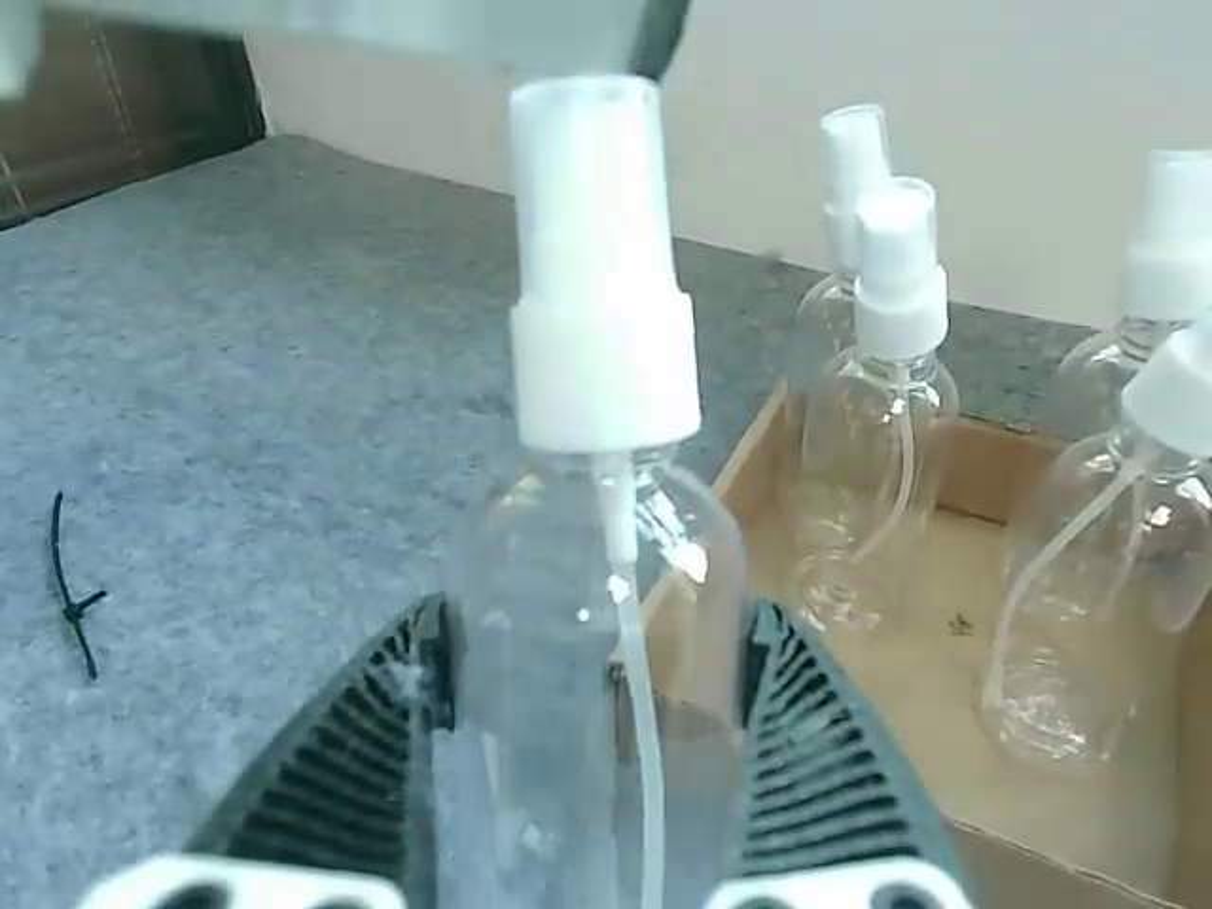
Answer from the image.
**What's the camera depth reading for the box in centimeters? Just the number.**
22.1

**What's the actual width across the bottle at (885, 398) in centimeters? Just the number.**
3.8

